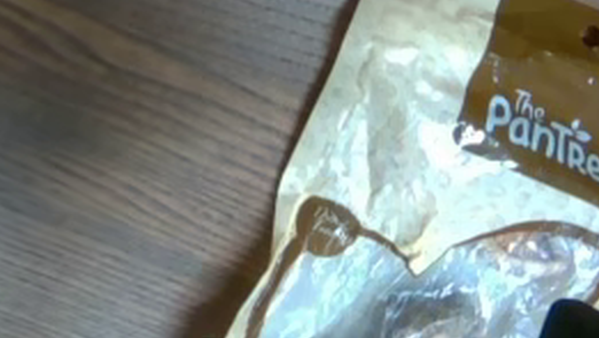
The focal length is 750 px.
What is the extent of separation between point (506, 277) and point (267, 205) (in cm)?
8.5

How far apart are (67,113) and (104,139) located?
16mm

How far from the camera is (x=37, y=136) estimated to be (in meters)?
0.261

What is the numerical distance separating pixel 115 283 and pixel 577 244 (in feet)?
0.536

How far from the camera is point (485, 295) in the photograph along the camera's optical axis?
0.946ft

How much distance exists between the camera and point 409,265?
281 mm

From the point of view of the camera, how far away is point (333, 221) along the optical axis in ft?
0.912

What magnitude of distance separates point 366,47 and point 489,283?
0.311 ft

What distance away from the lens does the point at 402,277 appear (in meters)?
0.283

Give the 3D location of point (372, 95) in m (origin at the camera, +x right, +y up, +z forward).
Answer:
(0.023, 0.025, 0.261)

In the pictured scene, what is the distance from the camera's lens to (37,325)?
288mm

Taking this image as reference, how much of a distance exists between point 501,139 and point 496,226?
3.1cm

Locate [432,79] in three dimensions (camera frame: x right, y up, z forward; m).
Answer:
(0.042, 0.030, 0.258)

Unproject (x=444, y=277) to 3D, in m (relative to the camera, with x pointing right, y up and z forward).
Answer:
(0.048, -0.037, 0.284)

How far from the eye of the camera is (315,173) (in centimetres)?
27.4

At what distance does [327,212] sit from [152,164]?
0.065 m

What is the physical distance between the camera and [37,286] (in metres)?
0.282

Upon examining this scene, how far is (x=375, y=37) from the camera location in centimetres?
25.7
